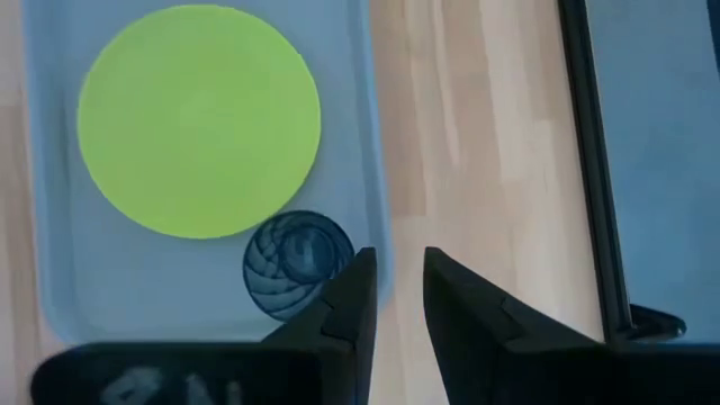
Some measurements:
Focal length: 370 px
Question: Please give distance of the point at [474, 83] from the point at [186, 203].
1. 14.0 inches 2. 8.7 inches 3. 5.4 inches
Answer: 1

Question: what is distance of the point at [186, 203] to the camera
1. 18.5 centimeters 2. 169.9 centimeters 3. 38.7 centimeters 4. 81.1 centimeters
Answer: 3

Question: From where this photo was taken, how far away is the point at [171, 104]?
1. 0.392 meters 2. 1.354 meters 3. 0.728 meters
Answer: 1

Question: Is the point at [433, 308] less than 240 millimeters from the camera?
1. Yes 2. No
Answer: 1

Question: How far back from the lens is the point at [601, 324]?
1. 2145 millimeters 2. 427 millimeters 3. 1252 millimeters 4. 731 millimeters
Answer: 2

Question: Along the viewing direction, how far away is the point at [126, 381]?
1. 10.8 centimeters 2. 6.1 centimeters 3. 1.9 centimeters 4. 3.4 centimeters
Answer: 4

